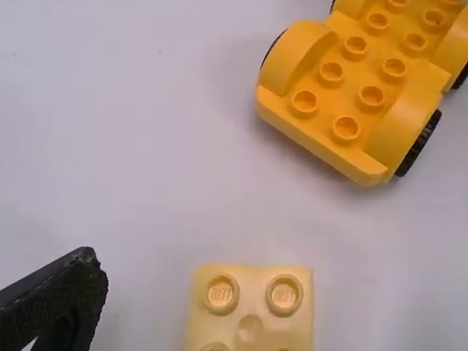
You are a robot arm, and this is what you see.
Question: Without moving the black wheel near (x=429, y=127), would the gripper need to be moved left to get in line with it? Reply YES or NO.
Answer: NO

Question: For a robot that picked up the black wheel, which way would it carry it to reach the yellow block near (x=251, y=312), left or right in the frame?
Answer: Left

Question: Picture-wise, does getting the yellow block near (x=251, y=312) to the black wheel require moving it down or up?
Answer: Up

